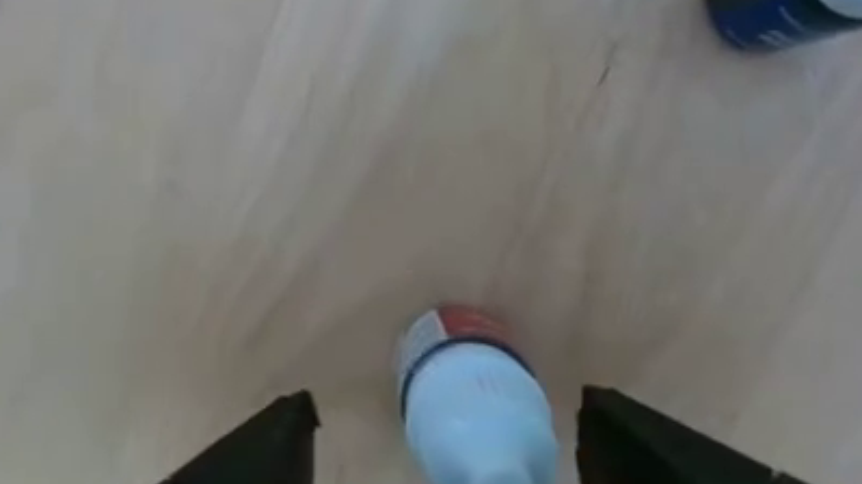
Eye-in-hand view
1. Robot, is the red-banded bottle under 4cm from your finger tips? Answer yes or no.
yes
